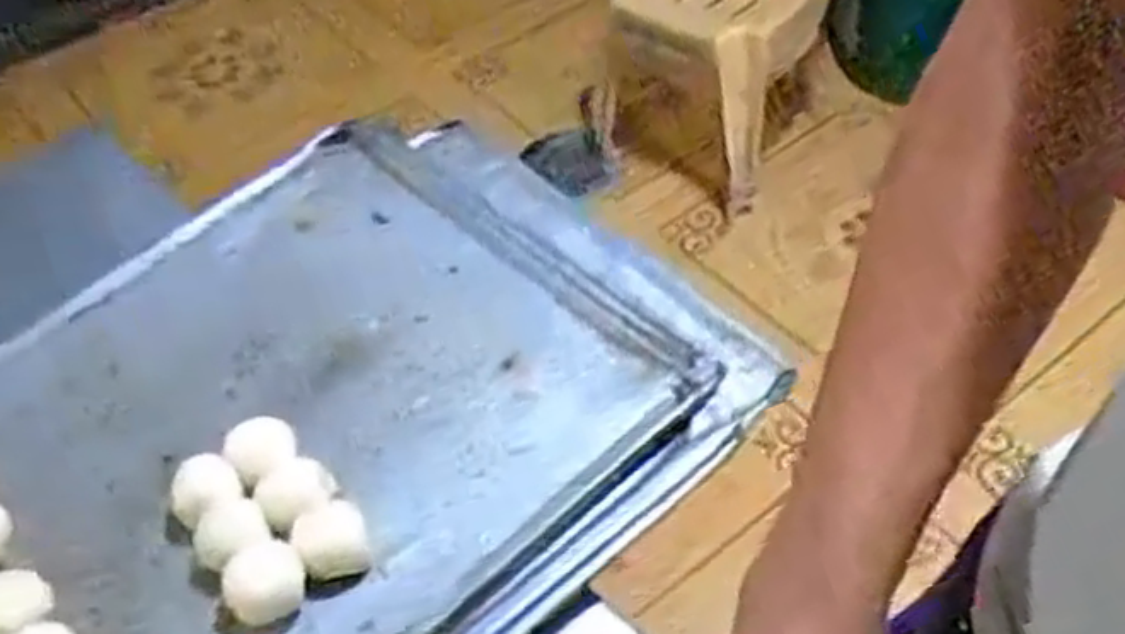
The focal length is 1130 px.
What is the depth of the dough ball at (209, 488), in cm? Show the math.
Opposite edges: (171, 511), (234, 468)
Actual span ≈ 4.0 cm
Span in pixels = √((234 - 171)² + (511 - 468)²) = 76 px
Depth = focal length × actual span / span in pixels = 1130 × 4.0 / 76 = 59.5 cm
